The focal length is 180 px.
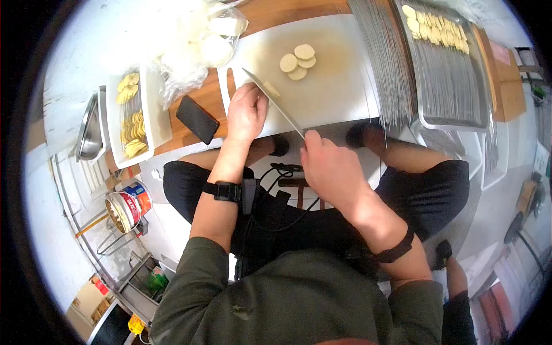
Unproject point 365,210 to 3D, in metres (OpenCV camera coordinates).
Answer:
(0.101, 0.053, 0.238)

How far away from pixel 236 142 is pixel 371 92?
308mm

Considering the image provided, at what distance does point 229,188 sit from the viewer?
311mm

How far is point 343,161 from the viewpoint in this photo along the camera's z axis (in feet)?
0.82

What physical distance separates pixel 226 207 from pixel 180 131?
0.33 m

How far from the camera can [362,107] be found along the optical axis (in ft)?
1.16

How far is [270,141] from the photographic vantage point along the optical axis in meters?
0.63

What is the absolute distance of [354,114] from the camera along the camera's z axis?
1.184 feet

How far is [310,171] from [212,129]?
1.042 feet

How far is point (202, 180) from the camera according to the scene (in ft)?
1.07

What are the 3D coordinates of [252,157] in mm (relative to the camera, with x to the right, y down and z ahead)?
(-147, -54, 594)

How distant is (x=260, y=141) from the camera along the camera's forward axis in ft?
1.94

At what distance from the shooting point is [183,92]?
1.296 feet

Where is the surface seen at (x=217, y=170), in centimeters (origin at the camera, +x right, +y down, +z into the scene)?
(-15.2, -0.7, 32.0)

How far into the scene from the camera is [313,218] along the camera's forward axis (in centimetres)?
35.6

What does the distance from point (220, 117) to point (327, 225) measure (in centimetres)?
37.1
